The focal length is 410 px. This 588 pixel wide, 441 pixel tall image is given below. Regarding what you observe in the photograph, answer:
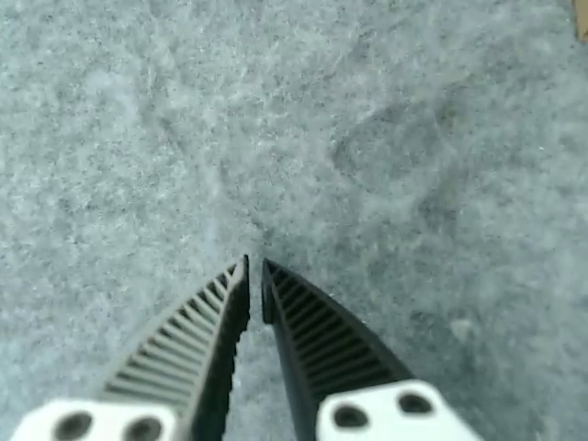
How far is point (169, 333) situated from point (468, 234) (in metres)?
0.107

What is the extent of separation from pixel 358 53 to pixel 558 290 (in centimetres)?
11.4

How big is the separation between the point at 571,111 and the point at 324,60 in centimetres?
9.5

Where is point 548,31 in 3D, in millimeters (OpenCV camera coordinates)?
(99, -75, 160)

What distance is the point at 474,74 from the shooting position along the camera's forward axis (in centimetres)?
15.9

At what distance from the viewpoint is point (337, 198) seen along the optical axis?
0.155 meters

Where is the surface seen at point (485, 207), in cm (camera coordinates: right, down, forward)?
(6.9, -0.6, 15.0)

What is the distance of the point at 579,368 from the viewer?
0.448 ft

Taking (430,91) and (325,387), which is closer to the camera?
(325,387)

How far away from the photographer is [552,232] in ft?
0.479

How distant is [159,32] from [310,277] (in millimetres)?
119

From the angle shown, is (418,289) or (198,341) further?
(418,289)

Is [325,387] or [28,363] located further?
[28,363]

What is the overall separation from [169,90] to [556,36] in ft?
0.502

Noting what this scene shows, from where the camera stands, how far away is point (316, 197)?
155 mm

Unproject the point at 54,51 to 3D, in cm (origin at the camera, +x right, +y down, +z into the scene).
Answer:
(-10.1, -7.3, 17.6)

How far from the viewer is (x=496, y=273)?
0.145 m

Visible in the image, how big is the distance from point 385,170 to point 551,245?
0.207ft

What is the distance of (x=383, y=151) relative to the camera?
15.7 centimetres

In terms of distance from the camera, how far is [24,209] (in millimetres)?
164

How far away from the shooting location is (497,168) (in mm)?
152
